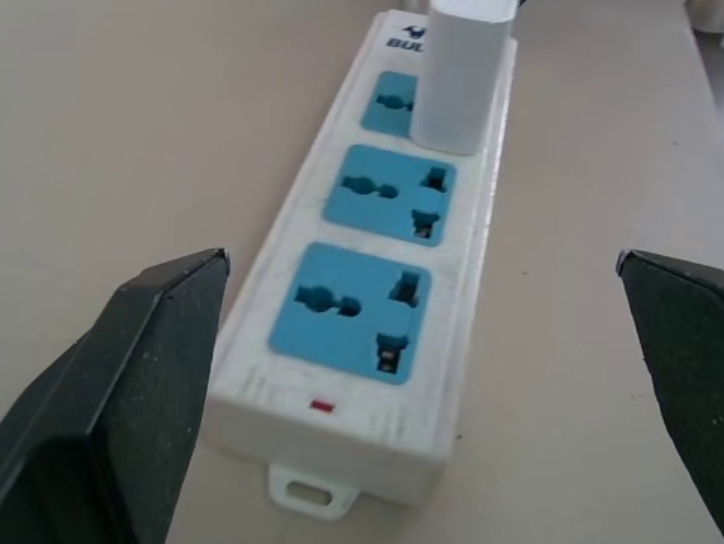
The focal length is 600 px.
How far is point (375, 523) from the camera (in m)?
0.133
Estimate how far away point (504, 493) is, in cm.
13.6
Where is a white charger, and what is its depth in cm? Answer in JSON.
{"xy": [474, 0], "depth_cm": 15.2}
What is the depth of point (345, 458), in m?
0.127
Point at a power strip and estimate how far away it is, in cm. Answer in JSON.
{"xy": [343, 344], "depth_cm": 13.2}
